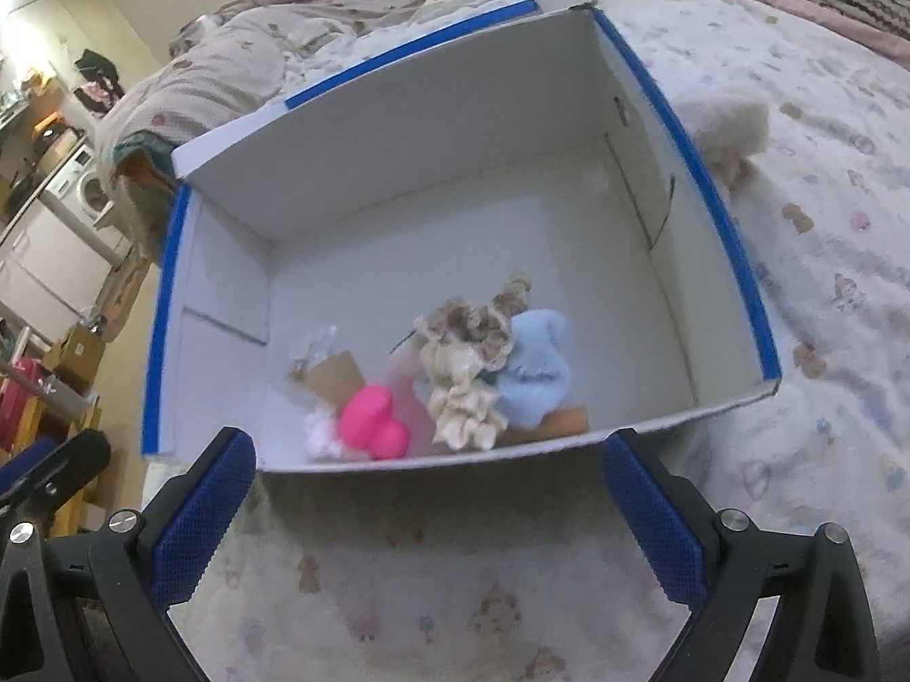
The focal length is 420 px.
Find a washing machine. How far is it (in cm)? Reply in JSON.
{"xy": [92, 202], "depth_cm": 210.6}
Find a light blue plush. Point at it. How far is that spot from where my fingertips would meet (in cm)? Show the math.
Where the fingertips would meet: at (435, 428), depth: about 12.9 cm
Light blue plush: at (534, 381), depth: about 21.3 cm
Ahead = object depth - fingertip depth = 21.3 - 12.9 = 8.4 cm
Right of the fingertips: about 5.3 cm
Down from the fingertips: about -0.1 cm
Straight-line distance = sqrt(ahead^2 + right^2 + down^2) = sqrt(8.4^2 + 5.3^2 + (-0.1)^2) = 9.9 cm
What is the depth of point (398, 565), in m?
0.225
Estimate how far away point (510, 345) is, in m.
0.217
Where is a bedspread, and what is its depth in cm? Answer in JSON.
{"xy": [409, 598], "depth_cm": 20.8}
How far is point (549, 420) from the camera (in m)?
0.230
